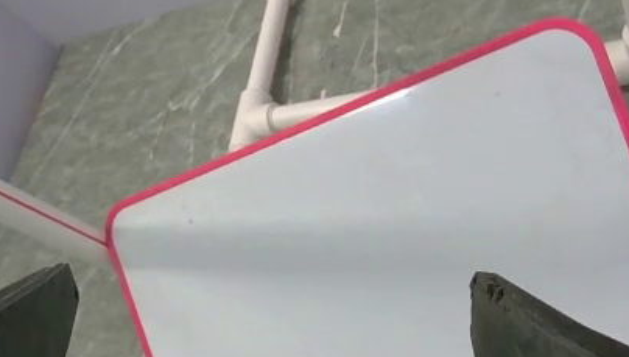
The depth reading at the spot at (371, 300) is 40.4 cm.
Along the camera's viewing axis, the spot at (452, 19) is 62.9 cm out.
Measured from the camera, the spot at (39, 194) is 87.2 cm away.
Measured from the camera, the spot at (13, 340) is 11.3 cm away.
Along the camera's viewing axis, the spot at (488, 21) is 60.5 cm out.
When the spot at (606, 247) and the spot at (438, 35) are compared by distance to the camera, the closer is the spot at (606, 247).
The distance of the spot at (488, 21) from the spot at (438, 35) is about 4.7 cm.
